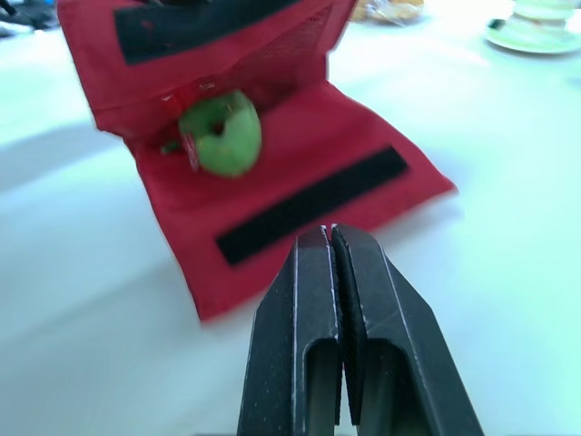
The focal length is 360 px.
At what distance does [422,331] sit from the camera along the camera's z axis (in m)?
0.061

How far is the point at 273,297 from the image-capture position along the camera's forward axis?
0.068 m

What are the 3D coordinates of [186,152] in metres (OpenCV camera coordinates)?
(-0.073, -0.043, 0.241)

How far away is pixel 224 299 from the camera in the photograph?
17.9 cm

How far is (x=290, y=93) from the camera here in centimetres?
26.2

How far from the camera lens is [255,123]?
23.1cm

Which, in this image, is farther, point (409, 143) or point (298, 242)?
point (409, 143)

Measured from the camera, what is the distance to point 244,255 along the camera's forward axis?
0.189 metres

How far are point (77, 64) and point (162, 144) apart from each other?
0.260ft

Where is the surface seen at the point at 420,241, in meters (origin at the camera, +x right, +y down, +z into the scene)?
(0.078, 0.016, 0.215)

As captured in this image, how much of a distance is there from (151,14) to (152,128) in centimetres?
6.8

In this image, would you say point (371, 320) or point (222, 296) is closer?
point (371, 320)

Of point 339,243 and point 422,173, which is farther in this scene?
point 422,173

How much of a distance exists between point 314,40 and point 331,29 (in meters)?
0.012

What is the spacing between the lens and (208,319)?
17.7cm

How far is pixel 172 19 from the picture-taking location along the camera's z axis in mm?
167

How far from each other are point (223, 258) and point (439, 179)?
141mm
